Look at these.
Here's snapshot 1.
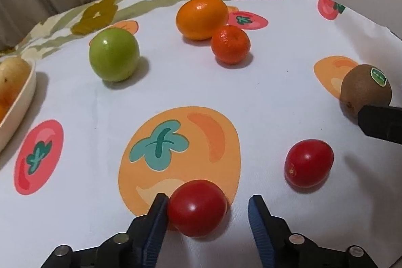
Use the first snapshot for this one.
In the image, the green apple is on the left.
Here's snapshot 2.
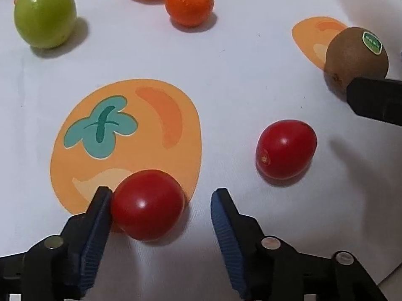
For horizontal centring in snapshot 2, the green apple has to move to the right.
